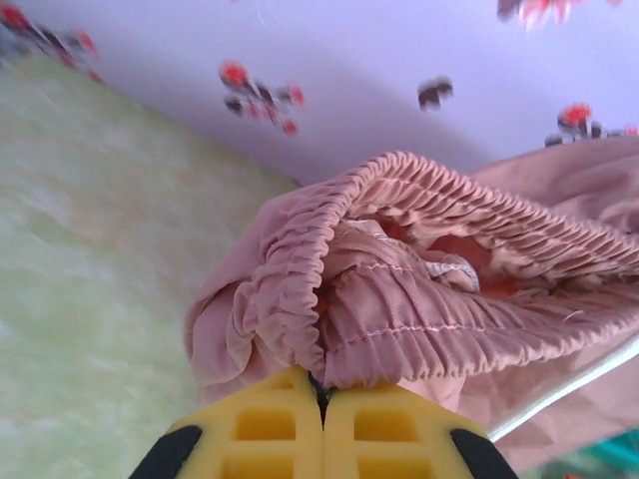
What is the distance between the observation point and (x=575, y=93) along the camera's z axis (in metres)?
0.44

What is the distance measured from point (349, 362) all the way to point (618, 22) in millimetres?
484

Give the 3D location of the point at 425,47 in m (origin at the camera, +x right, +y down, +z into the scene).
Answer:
(0.114, -0.205, 0.417)

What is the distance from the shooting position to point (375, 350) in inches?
3.10

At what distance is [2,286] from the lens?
0.32 meters

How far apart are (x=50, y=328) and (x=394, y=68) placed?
422 mm

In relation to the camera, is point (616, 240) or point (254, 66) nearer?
point (616, 240)

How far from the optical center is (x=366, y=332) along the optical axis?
0.08 meters

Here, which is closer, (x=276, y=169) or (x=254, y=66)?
(x=254, y=66)

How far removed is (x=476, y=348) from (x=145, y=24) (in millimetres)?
478

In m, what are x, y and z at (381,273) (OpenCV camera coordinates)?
(0.015, 0.008, 0.094)

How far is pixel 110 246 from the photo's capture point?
0.38 metres

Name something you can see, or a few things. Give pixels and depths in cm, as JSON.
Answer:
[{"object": "pink shorts", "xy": [419, 299], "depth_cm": 9.1}]

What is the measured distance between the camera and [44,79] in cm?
43.6

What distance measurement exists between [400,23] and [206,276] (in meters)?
0.34

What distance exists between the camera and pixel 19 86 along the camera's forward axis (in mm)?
415

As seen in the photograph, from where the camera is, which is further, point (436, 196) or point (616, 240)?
point (616, 240)

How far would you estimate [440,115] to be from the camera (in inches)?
18.77
